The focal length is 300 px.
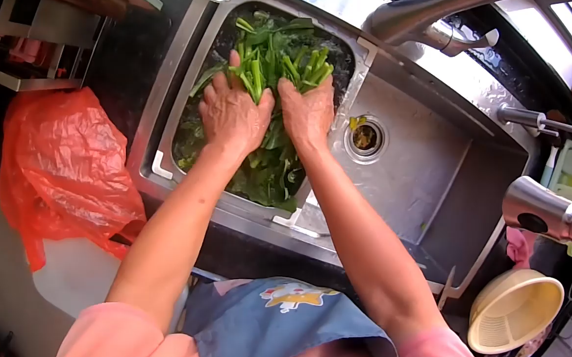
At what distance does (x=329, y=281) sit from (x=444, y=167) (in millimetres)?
462

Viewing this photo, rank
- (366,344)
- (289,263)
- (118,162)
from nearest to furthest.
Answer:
(366,344) → (118,162) → (289,263)

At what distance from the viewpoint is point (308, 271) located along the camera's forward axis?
1.690 ft

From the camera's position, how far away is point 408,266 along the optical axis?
326 mm

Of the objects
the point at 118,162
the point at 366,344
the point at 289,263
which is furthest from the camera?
the point at 289,263

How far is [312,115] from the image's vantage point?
405 millimetres

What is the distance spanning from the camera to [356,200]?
14.26 inches

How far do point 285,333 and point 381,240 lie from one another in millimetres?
153

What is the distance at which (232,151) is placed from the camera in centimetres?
39.4

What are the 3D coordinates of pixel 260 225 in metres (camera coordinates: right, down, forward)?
(-0.043, 0.080, 0.507)

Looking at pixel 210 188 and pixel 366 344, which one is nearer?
pixel 366 344

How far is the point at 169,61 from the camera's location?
40.1 centimetres

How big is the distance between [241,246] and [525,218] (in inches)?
16.33

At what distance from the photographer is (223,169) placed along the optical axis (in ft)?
1.27

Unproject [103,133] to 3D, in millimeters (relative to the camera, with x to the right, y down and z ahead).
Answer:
(-252, -61, 356)

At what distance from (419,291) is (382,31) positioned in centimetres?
36.4

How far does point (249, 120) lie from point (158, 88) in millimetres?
152

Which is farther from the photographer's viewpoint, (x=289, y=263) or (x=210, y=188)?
(x=289, y=263)

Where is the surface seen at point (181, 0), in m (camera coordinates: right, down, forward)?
(-0.158, -0.265, 0.374)

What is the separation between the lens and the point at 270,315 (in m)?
0.34

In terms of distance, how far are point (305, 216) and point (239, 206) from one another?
145mm

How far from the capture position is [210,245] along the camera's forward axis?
0.50 m
